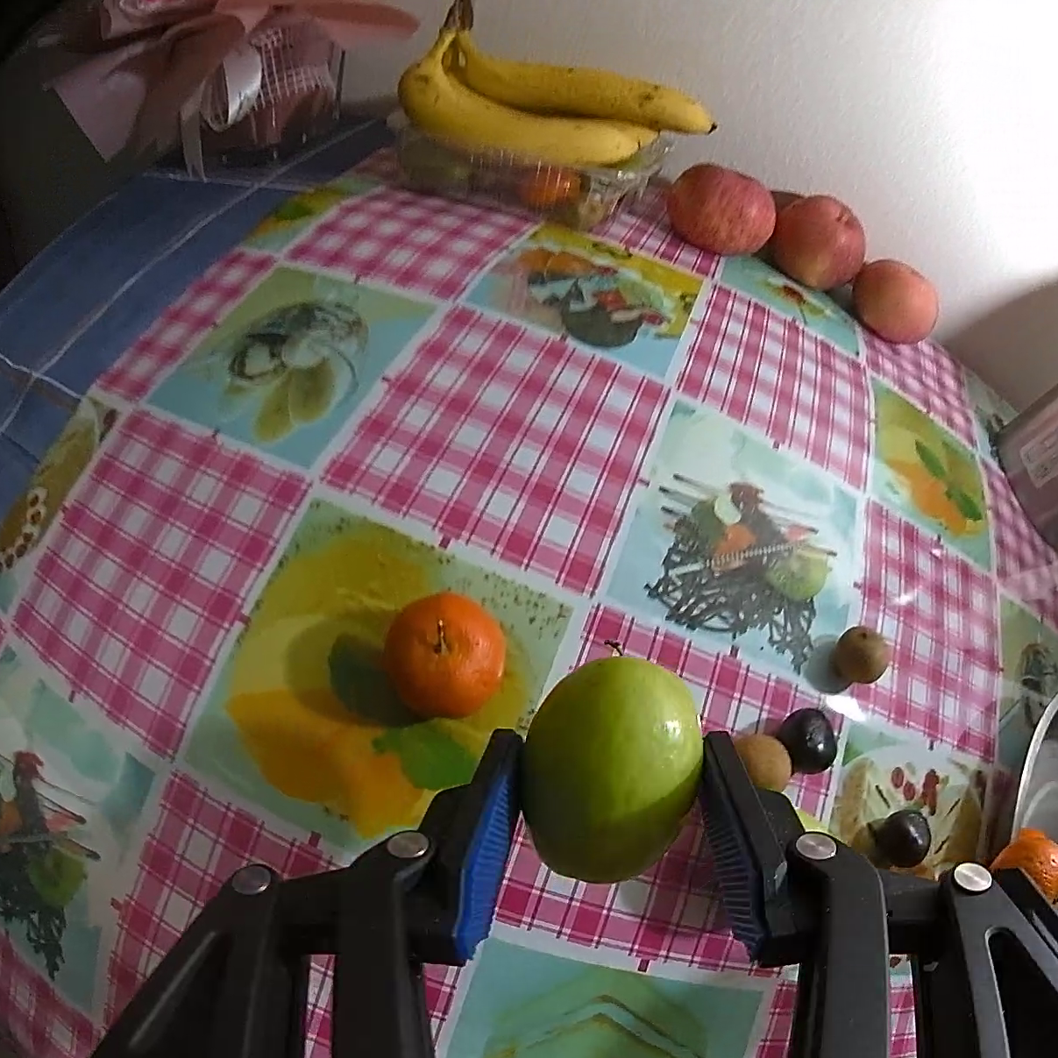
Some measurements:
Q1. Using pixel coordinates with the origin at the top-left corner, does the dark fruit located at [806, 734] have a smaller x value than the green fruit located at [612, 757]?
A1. no

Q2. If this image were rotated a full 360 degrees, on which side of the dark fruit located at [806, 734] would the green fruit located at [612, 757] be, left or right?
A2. left

